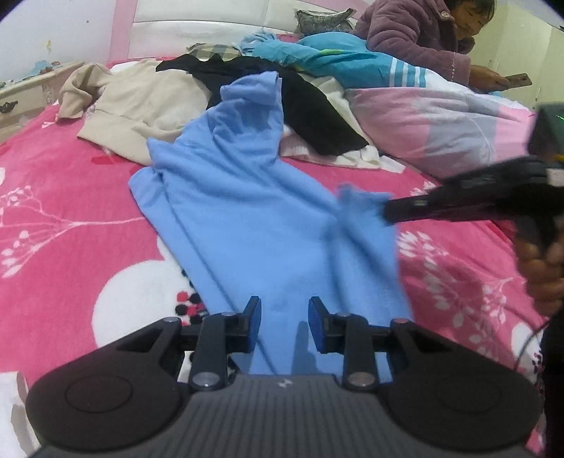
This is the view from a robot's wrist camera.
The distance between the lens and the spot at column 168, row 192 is 10 inches.
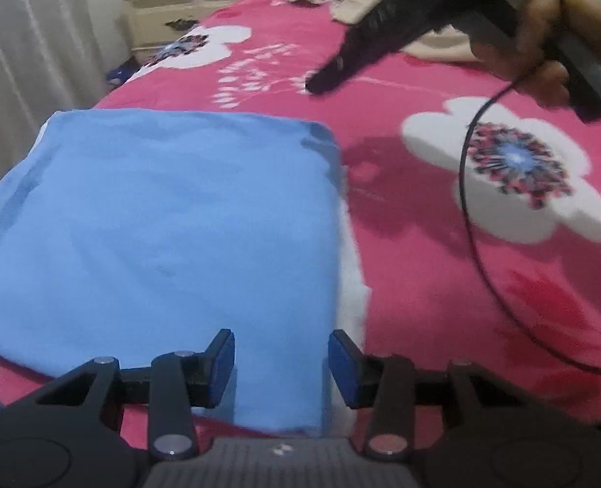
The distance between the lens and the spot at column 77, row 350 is 7 inches.
